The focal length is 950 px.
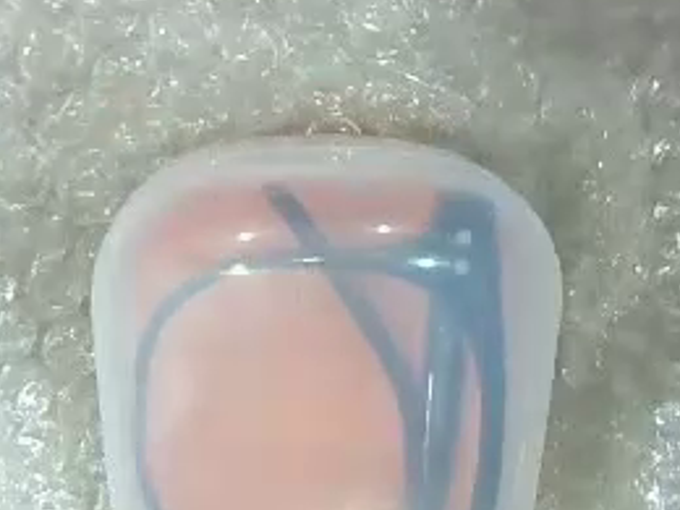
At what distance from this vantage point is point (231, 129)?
13.1 cm

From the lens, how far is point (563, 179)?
13.2 cm

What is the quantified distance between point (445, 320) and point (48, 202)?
0.06 meters

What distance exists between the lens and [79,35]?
0.13 m

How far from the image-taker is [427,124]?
132mm

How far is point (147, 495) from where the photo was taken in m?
0.13

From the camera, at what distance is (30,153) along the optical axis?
130 millimetres

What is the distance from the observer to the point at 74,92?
5.04 inches

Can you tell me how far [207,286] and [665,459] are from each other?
7.7cm

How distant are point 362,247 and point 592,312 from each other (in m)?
0.04

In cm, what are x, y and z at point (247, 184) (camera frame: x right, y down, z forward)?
(-1.2, -0.9, 12.0)

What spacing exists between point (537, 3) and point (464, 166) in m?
0.03

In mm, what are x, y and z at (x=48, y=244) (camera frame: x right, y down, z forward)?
(-42, -2, 134)

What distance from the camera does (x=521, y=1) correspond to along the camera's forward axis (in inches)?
4.99

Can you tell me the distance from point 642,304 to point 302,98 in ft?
0.19

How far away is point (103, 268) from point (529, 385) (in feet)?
0.20

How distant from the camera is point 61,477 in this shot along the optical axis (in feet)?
0.47

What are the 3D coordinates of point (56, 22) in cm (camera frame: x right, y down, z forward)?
(-3.9, -3.3, 12.5)
